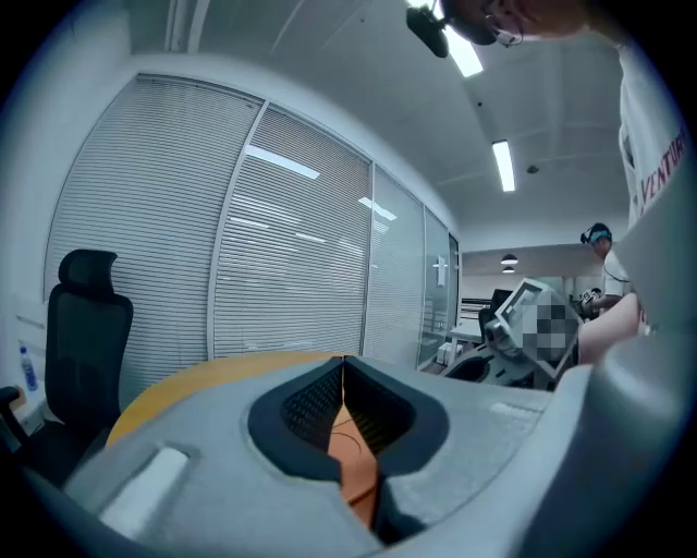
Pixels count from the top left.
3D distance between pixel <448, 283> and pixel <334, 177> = 8.8 feet
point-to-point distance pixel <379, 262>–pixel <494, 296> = 3.4 feet
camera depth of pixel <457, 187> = 9.1 feet
